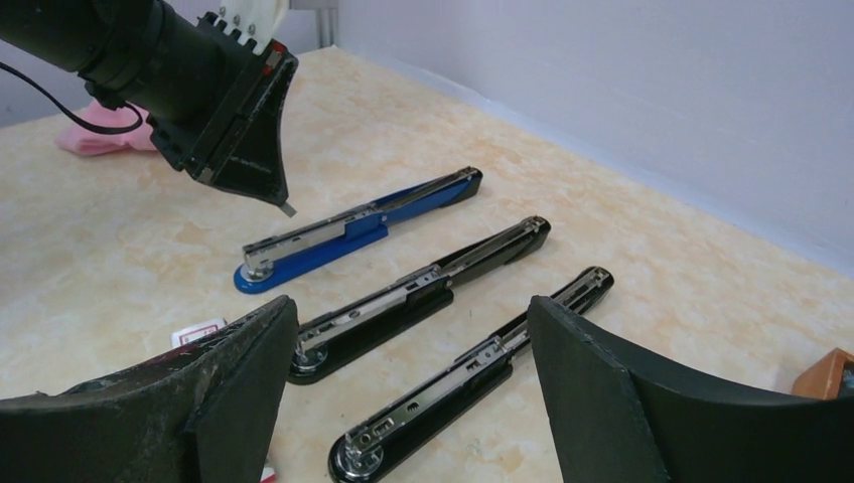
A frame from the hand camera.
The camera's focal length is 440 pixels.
### How far are the fingers' ends from the blue stapler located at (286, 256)?
About 27.1 cm

